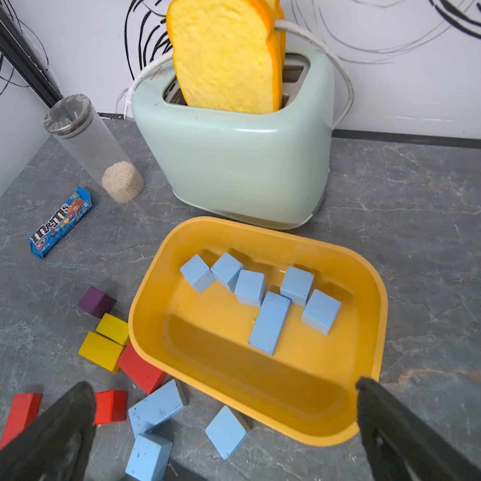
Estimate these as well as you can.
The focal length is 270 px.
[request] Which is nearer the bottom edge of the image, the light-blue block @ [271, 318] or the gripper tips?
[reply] The gripper tips.
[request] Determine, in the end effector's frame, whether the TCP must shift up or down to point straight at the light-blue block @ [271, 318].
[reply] Down.
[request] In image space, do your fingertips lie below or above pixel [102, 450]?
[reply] Above.
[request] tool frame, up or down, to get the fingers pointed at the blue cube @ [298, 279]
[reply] Down.
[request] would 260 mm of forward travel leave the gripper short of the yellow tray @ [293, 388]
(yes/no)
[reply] No.
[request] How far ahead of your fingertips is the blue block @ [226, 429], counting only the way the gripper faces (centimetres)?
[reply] Approximately 9.0 cm.
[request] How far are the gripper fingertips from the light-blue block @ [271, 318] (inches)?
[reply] Approximately 8.4 in.
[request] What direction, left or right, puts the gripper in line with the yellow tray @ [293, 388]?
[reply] Right.
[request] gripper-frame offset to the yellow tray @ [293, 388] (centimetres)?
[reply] Right: 6.9 cm, down: 16.5 cm, forward: 12.3 cm.
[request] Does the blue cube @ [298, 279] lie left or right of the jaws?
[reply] Right.
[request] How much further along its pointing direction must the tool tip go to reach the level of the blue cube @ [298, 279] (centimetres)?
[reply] Approximately 18.8 cm.
